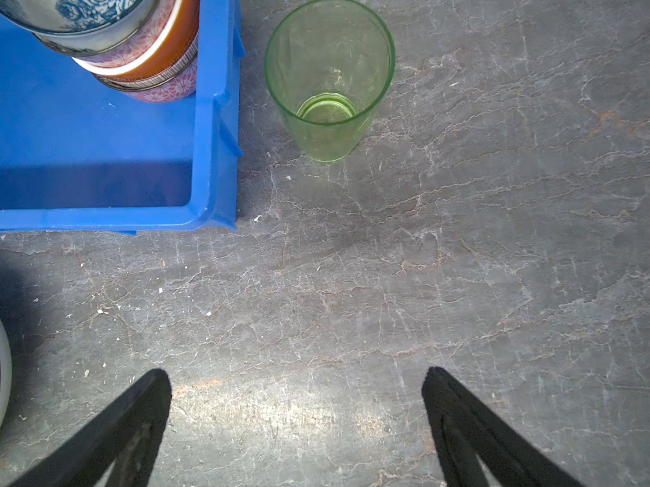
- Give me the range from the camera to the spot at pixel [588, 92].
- 26.5 centimeters
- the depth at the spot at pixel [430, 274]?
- 25.1 centimeters
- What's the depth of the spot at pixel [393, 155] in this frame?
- 26.0 centimeters
